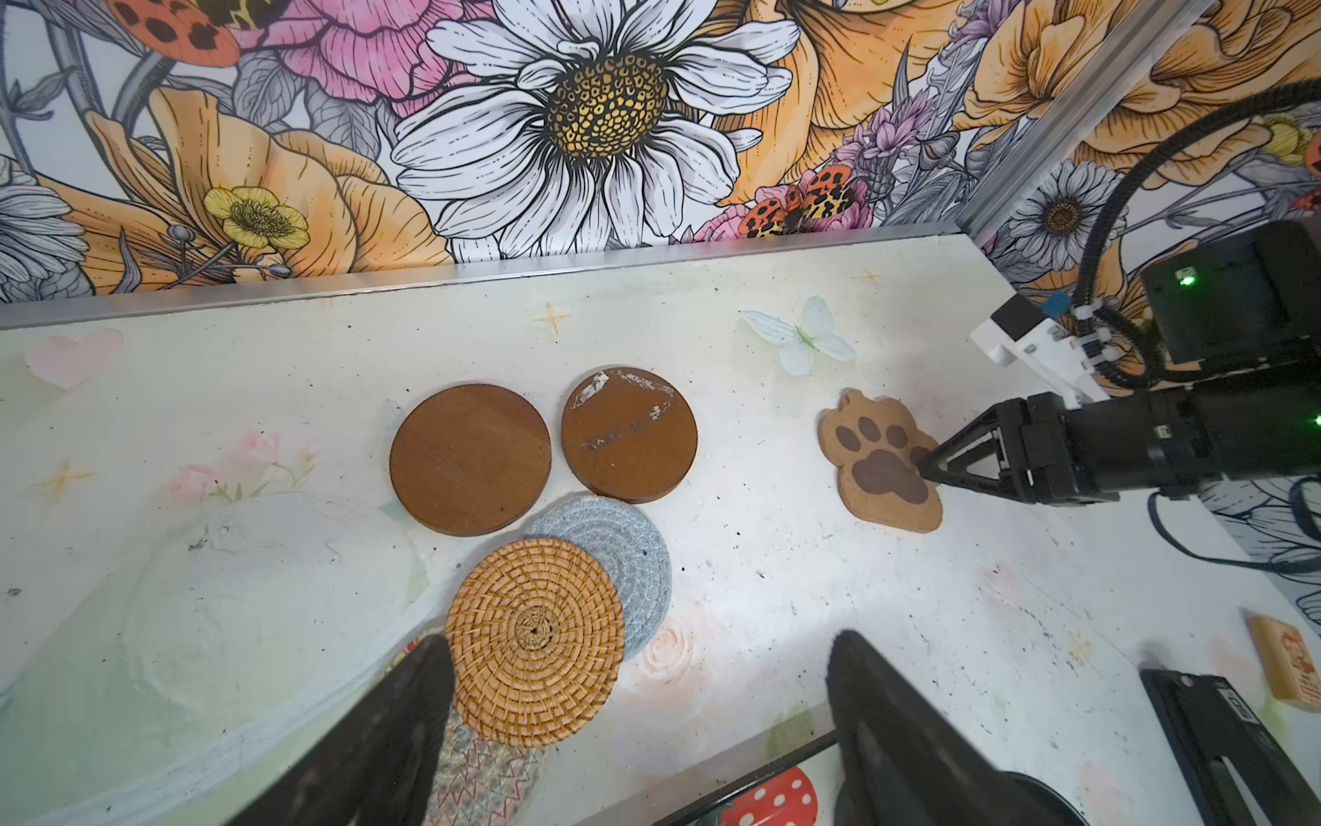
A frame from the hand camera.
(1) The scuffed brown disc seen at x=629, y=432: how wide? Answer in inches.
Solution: 4.3 in
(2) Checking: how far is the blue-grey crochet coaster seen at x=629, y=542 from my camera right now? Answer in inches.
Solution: 12.9 in
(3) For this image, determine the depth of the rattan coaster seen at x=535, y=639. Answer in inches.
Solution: 11.0 in
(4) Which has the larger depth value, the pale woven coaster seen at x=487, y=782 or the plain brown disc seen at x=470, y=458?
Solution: The plain brown disc
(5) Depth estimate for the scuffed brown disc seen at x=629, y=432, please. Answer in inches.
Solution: 14.4 in
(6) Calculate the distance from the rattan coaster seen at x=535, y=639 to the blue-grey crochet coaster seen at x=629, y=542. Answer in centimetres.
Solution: 8.4 cm
